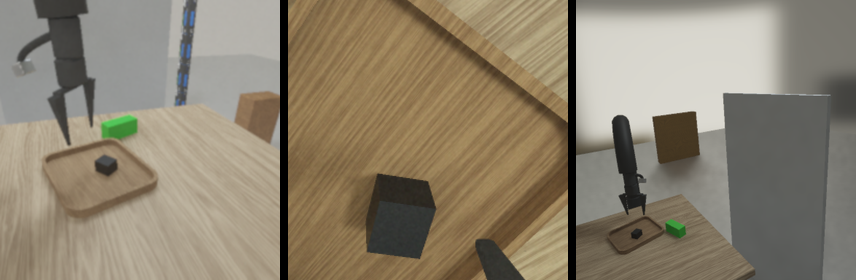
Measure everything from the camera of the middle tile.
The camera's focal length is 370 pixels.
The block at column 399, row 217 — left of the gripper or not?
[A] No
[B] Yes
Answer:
A
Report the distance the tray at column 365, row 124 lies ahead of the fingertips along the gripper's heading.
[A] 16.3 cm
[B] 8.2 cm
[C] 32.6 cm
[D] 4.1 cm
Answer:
B
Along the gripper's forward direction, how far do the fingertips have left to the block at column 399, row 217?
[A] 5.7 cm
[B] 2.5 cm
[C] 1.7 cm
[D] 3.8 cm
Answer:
A
